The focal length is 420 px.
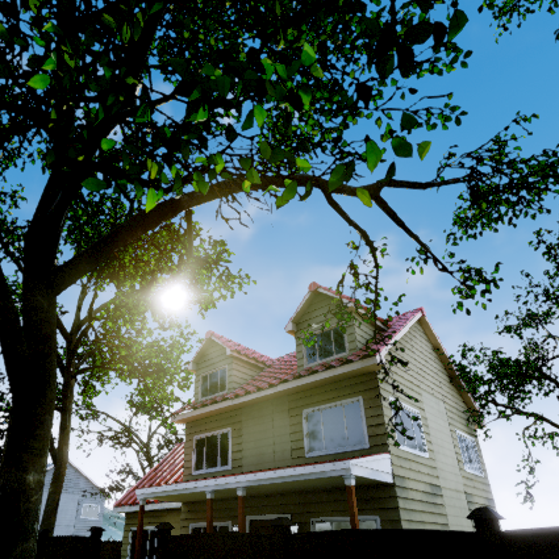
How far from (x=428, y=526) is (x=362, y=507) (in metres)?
1.84

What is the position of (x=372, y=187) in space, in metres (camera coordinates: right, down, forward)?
(1.83, -1.79, 9.16)

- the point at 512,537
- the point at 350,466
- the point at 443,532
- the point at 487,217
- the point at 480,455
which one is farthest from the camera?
the point at 480,455

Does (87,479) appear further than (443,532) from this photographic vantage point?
Yes

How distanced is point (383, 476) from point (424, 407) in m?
4.25

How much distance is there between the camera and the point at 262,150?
110 inches

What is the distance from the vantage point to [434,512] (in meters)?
11.2

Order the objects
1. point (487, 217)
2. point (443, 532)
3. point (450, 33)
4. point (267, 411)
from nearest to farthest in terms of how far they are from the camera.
point (450, 33) → point (443, 532) → point (487, 217) → point (267, 411)

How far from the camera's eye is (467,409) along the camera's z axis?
15811 mm

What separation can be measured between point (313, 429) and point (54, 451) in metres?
12.9

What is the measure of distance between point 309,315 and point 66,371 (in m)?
11.2

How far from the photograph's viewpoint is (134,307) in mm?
10486

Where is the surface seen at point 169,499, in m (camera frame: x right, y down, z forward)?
(-3.67, 7.33, 12.85)

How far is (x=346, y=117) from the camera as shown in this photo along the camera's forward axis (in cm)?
767

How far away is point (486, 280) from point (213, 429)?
972cm

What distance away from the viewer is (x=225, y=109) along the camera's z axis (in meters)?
13.4

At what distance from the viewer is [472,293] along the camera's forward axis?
38.9 ft

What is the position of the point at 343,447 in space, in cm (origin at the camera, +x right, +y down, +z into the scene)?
(172, 462, 1125)

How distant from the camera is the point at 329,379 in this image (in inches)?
477

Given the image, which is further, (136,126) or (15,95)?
(136,126)

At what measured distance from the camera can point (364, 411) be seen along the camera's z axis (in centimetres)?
1134

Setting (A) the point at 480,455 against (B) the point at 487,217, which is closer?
(B) the point at 487,217

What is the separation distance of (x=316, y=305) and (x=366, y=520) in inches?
255
